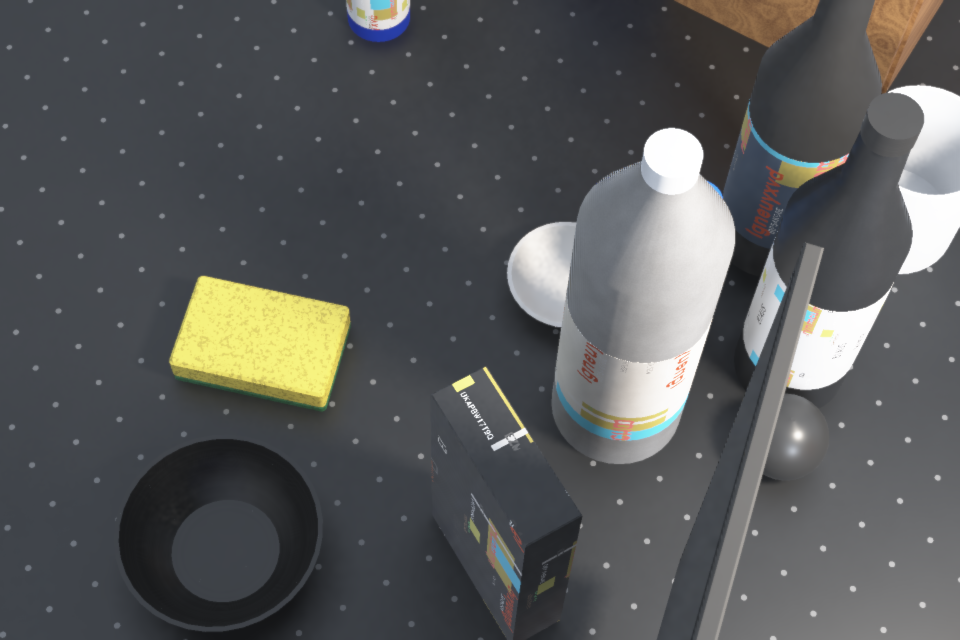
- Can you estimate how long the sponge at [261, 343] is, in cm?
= 11
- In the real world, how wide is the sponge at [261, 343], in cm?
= 7
